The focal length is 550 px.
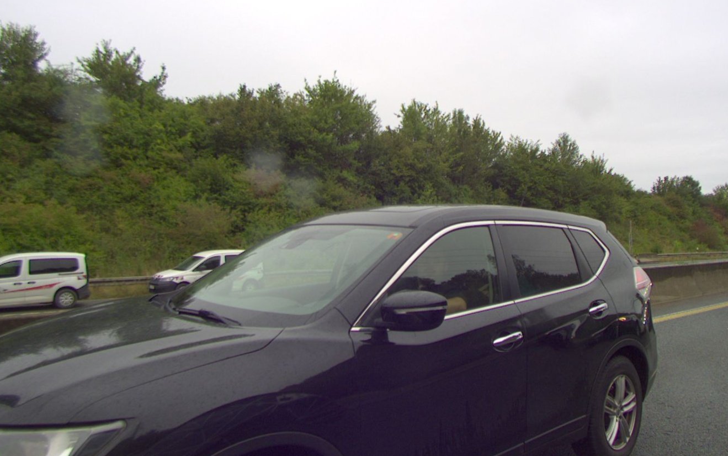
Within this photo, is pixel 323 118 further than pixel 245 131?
Yes

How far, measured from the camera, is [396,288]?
370 centimetres

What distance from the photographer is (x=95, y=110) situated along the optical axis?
32.7 meters

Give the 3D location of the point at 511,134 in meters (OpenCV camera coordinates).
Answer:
(16.71, -10.19, 61.61)

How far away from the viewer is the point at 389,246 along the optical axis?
2.66 meters

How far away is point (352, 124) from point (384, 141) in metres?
7.34

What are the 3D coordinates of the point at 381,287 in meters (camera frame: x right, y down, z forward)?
(0.12, 0.40, 3.85)

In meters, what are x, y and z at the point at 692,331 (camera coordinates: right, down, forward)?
(5.14, 1.56, 8.43)

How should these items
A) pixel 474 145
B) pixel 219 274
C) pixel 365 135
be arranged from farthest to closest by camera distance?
pixel 474 145 > pixel 365 135 > pixel 219 274

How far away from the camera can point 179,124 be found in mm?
34616

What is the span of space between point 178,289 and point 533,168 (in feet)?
179

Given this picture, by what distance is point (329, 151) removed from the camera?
4320 centimetres

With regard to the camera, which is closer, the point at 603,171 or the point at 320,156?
the point at 320,156

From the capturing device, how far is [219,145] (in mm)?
35563

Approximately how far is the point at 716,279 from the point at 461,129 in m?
37.8

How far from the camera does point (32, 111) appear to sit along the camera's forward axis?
104ft

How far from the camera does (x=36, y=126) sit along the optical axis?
31467 millimetres

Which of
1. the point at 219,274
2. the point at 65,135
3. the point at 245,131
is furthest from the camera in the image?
the point at 245,131

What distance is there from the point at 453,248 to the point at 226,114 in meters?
36.4

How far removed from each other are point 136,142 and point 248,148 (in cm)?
662

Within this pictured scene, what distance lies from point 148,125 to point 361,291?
33.9m

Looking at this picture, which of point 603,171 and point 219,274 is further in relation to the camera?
point 603,171

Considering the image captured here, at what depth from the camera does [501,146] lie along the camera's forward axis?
194 ft
